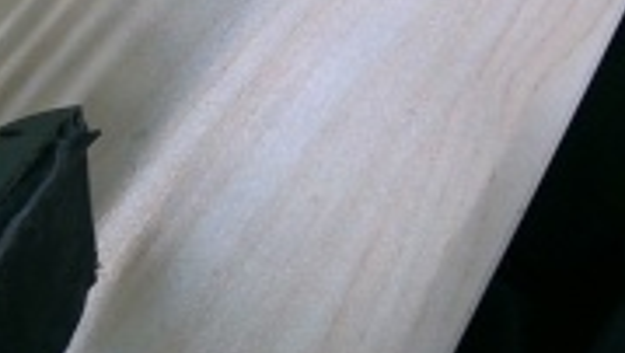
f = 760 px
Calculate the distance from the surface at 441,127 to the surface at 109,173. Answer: The segment joining the surface at 441,127 and the surface at 109,173 has a length of 2.1 inches.
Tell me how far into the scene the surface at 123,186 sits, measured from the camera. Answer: From the look of it, the surface at 123,186 is 4.7 inches from the camera.
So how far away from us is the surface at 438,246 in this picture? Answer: The distance between the lens and the surface at 438,246 is 4.6 inches.
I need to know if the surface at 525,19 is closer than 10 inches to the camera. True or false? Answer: true
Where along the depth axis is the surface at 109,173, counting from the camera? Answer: From the viewpoint of this photo, the surface at 109,173 is 4.7 inches away.
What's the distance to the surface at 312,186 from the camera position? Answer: The camera sees the surface at 312,186 at a depth of 4.7 inches.
